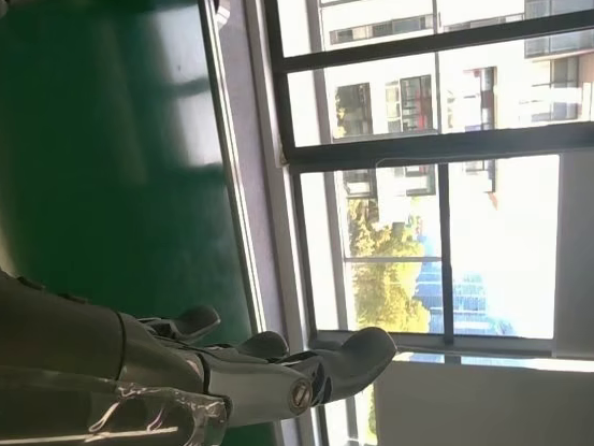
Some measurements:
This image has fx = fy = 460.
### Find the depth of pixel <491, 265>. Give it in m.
2.410 metres or so.

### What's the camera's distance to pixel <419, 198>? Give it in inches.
Somewhere near 96.9 inches.

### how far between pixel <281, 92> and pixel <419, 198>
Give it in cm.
90.9 centimetres or so.

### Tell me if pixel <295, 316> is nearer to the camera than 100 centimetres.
no

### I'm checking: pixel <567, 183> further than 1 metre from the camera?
yes

